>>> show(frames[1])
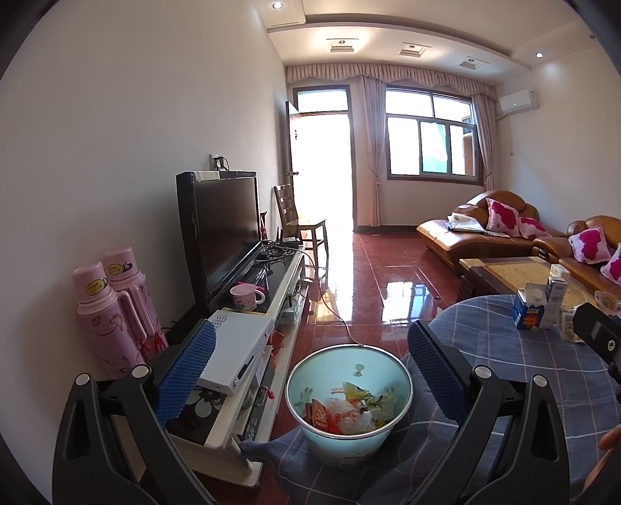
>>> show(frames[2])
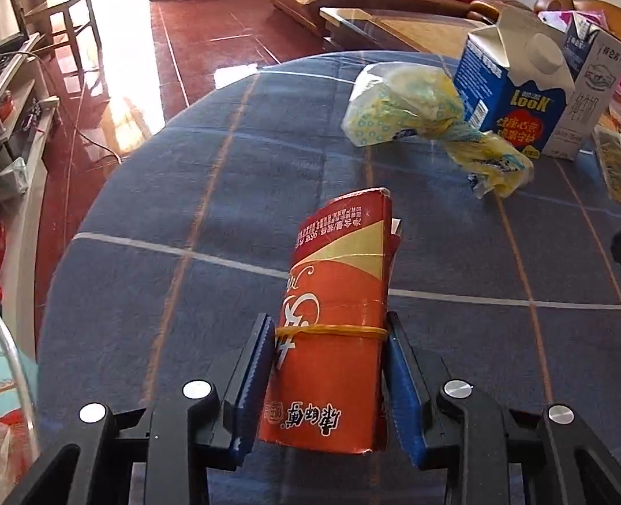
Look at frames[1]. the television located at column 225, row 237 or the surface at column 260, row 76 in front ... the television located at column 225, row 237
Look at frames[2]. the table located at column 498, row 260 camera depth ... 7.2 inches
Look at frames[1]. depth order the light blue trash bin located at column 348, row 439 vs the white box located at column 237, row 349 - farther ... the white box
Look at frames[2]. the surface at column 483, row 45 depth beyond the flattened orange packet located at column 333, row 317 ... 4.2 inches
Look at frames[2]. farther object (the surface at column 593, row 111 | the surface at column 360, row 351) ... the surface at column 593, row 111
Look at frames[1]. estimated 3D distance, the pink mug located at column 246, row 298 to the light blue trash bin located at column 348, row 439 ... 27.7 inches
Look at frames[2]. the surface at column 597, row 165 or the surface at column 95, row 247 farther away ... the surface at column 597, row 165
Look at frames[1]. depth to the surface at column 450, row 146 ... 127.4 inches
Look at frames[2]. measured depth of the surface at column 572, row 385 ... 5.4 inches
